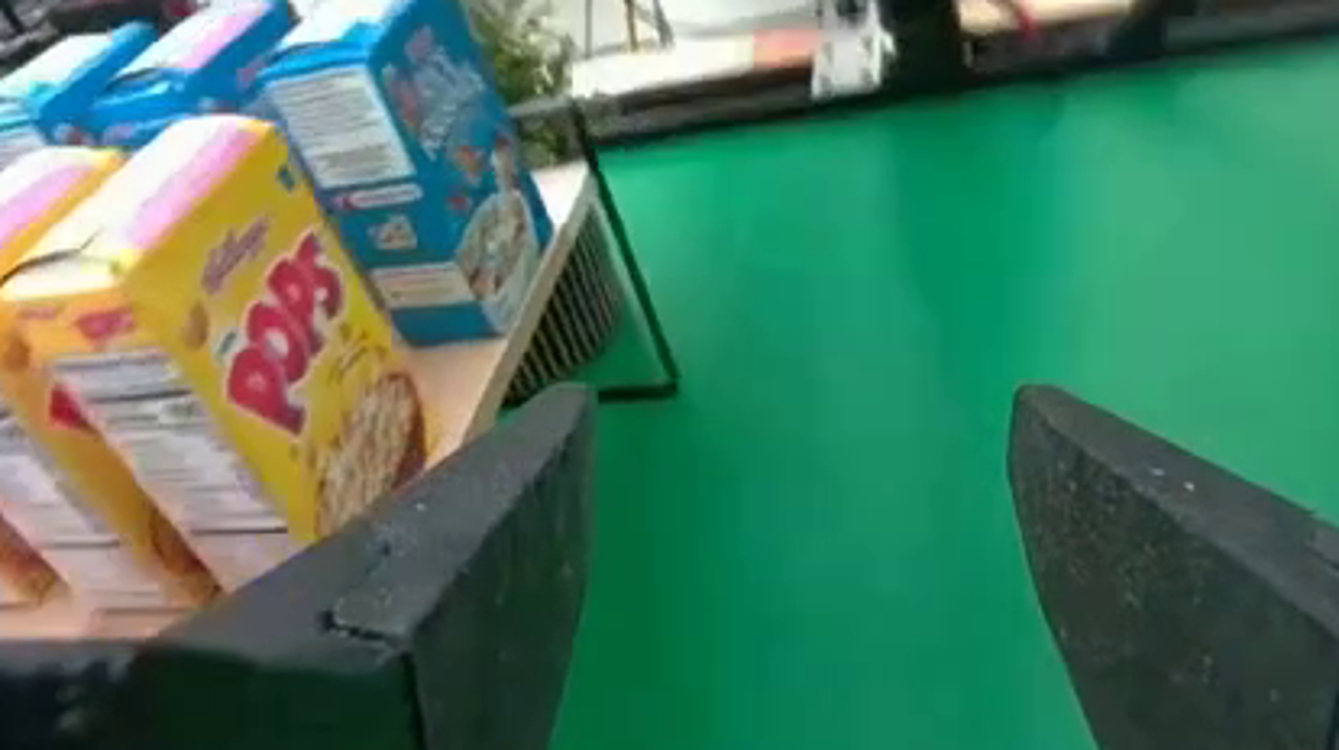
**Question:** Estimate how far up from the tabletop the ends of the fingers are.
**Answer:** about 0.294 m

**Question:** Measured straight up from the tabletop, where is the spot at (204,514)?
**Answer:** about 0.192 m

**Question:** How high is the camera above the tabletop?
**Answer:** about 0.373 m

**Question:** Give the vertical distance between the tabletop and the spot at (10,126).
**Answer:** about 0.263 m

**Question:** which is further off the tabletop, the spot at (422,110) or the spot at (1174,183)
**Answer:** the spot at (422,110)

